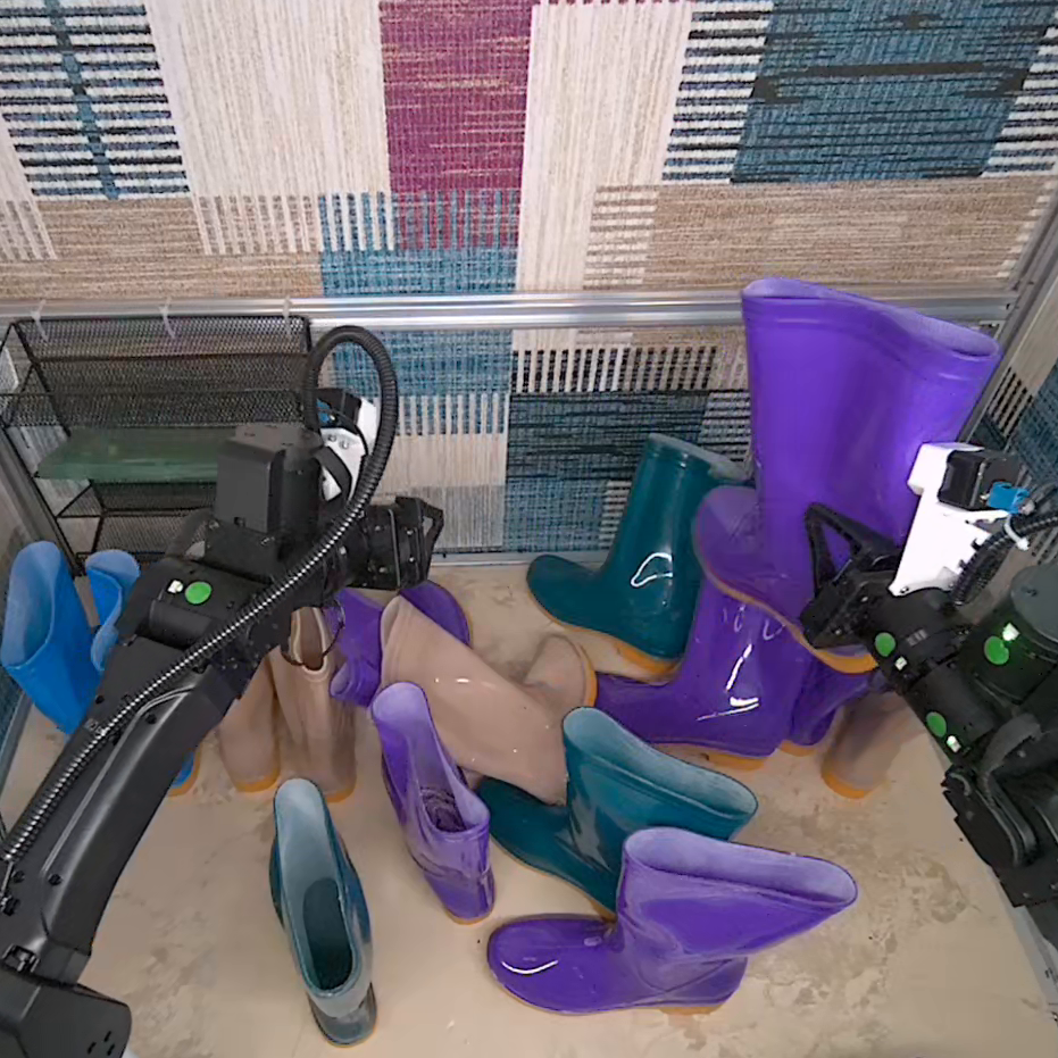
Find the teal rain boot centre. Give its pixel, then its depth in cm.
(622, 782), 71.2 cm
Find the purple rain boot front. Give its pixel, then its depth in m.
(732, 889), 0.637 m
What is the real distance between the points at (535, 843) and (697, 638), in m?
0.29
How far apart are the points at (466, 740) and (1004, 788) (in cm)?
49.1
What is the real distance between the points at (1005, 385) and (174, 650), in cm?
102.1
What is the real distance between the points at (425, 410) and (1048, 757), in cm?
79.9
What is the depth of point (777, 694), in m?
0.95
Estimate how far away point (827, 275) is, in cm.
95.2
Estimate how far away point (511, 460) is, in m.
1.16
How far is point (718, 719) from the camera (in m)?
0.98
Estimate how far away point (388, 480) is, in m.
1.17
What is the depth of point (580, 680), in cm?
100.0
